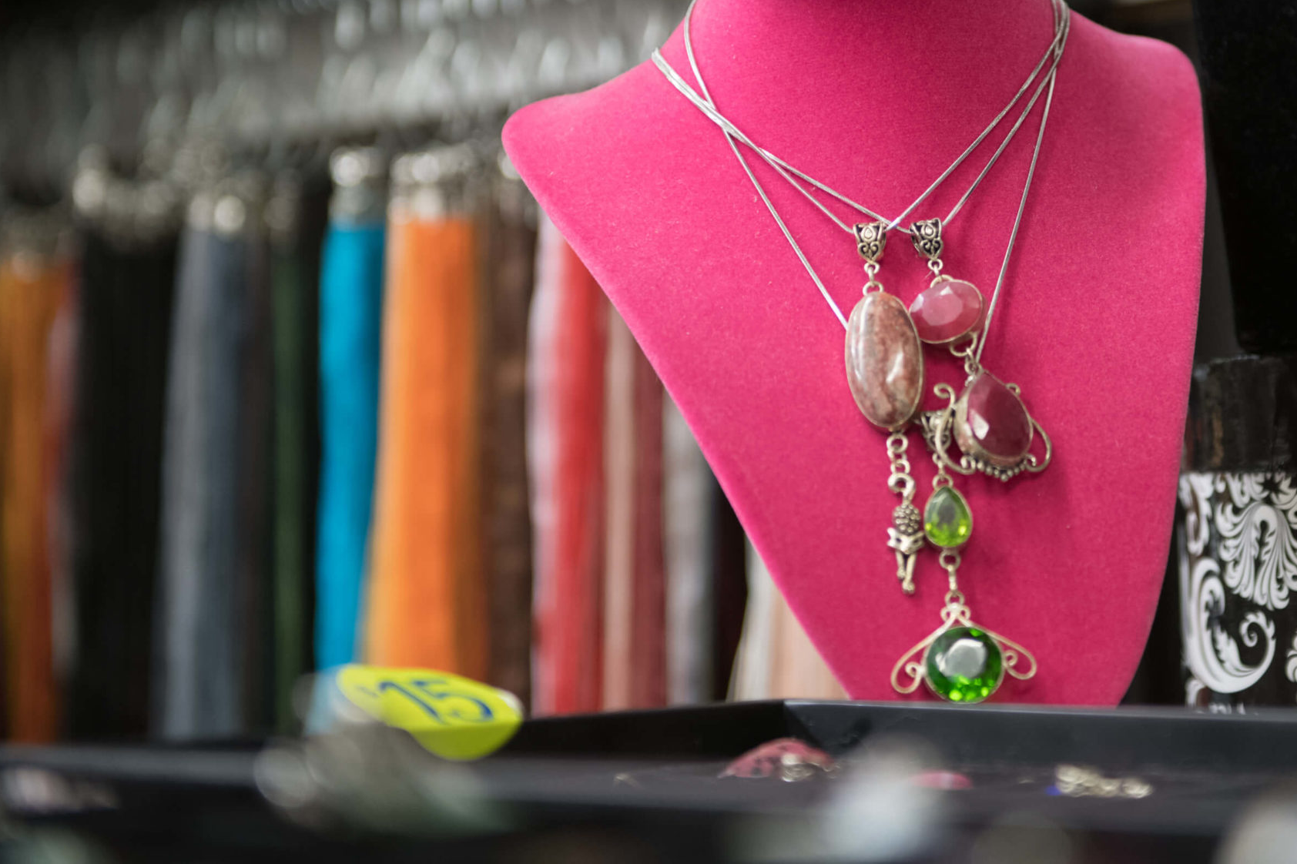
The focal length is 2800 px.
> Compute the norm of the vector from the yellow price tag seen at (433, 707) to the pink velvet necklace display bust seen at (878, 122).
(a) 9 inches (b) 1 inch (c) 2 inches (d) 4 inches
(a)
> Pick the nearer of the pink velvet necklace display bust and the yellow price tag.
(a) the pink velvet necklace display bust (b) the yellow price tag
(b)
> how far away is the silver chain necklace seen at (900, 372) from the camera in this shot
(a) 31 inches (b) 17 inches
(a)
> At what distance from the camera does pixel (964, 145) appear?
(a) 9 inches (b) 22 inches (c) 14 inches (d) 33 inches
(d)
